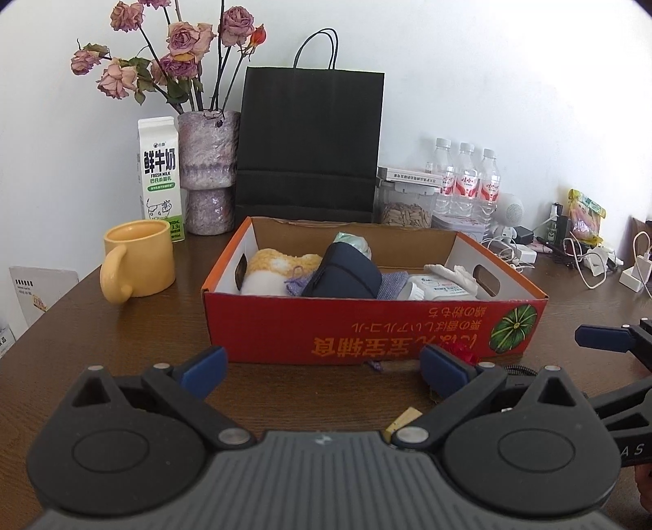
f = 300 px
Determine the distance from the spot at (301,144) to the spot at (183,290).
(A) 0.322 m
(B) 0.068 m
(C) 0.698 m
(D) 0.148 m
-> A
Determine the distance from the spot at (453,161) to the spot at (287,338).
(A) 0.572 m
(B) 1.318 m
(C) 0.868 m
-> A
Determine the distance from the spot at (429,298) to the spot at (392,361).
(A) 0.042 m
(B) 0.022 m
(C) 0.148 m
(D) 0.078 m
-> D
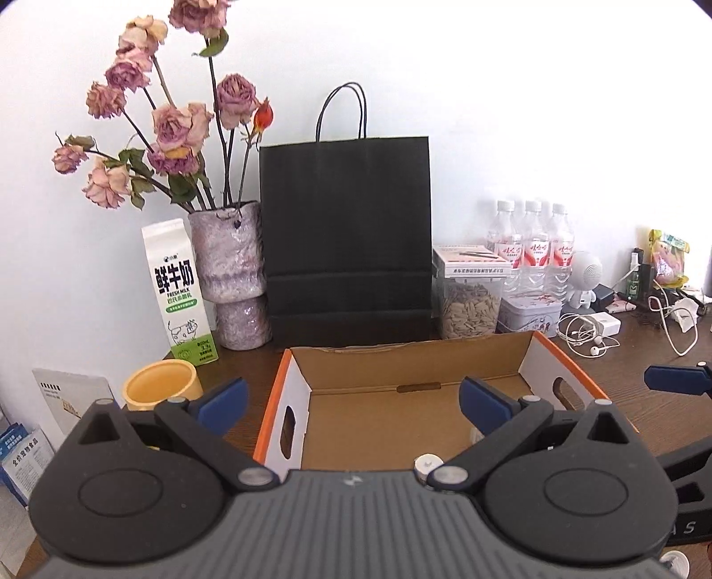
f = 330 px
Determine the distance from the spot at (171,389) to the spot at (465,96).
(A) 1.108 m
(B) 0.663 m
-> B
Determine the distance from the spot at (429,82) to the spot at (468,327).
(A) 0.441 m
(B) 1.767 m
(C) 1.112 m
(D) 0.700 m
-> A
Determine the distance from the spot at (403,409) to the spot at (200,352).
(A) 0.331 m
(B) 1.118 m
(C) 0.608 m
-> A
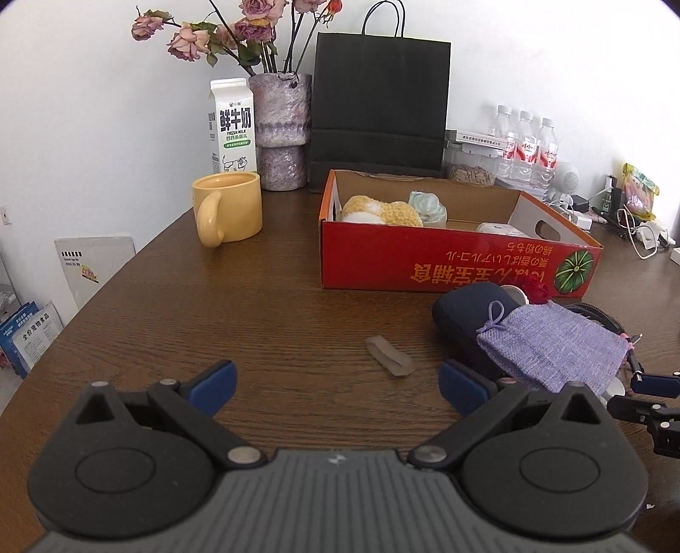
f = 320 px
Determine the distance from the spot at (194,225) to the spot at (135,72).
(A) 0.373 m
(B) 0.546 m
-> B
Determine the distance from the spot at (238,352) to the spot at (565,62).
(A) 0.926 m
(B) 0.500 m
(C) 0.270 m
(D) 0.146 m
-> A
Determine the distance from the spot at (289,33) to the spot at (136,215).
(A) 0.924 m
(B) 0.431 m
(C) 0.631 m
-> C
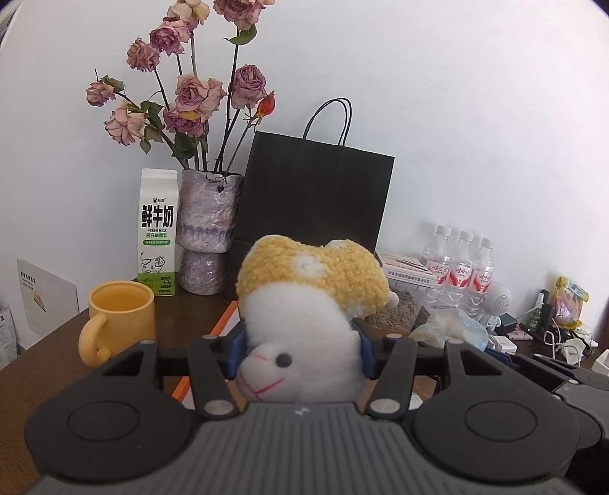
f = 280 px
Determine the distance from the spot at (377,50) to the spot at (74,345).
(A) 0.792 m
(B) 0.414 m
-> A
Determine the distance from the spot at (157,220) to the spot at (105,273).
(A) 0.166 m
(B) 0.390 m
(C) 0.596 m
(D) 0.255 m
-> B
Determine the distance from the spot at (341,299) to the spot at (274,366).
(A) 0.120 m
(B) 0.064 m
(C) 0.034 m
(D) 0.018 m
-> B
